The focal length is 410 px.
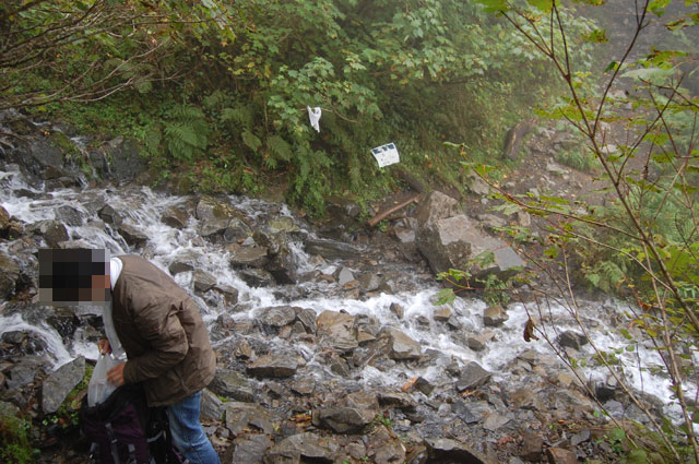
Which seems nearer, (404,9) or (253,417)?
(253,417)

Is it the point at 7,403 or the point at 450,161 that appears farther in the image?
the point at 450,161

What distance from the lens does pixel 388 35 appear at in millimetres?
7535

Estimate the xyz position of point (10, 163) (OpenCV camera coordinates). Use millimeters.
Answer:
(-5242, -1064, 6344)

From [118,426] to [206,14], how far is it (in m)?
3.00

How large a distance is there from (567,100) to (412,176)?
24.5ft

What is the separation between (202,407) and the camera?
383 centimetres

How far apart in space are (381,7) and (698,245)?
7.46 metres

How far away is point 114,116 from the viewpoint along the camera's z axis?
7492 millimetres

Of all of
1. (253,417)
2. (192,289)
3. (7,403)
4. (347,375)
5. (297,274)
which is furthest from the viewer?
(297,274)

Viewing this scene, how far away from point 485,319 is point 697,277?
4.94m

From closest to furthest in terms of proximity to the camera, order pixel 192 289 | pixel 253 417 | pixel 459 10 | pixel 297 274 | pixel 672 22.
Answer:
pixel 672 22
pixel 253 417
pixel 192 289
pixel 297 274
pixel 459 10

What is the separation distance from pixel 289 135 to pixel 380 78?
2532mm

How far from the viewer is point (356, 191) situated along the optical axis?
8688mm

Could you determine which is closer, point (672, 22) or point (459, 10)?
point (672, 22)

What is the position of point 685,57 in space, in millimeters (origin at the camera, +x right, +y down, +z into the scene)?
(1434, -746, 1752)

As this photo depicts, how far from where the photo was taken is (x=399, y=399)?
4.55 metres

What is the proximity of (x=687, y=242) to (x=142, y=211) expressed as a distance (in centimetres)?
691

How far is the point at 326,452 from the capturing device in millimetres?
3516

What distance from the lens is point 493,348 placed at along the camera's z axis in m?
6.26

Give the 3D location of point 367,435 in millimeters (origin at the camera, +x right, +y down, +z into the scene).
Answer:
(173, 1953, 3945)

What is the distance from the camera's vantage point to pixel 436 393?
5012 millimetres

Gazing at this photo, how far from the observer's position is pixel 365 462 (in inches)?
141
